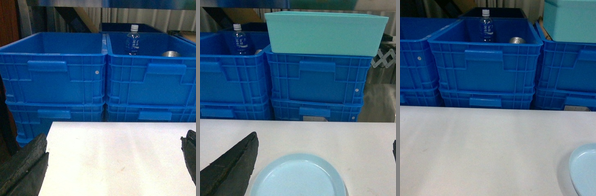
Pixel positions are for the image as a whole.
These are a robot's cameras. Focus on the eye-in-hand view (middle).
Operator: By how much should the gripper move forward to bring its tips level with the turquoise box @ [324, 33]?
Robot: Measured along the approach axis, the fingertips are short of the turquoise box @ [324, 33] by 38.7 cm.
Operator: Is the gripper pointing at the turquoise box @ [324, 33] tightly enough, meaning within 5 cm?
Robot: yes
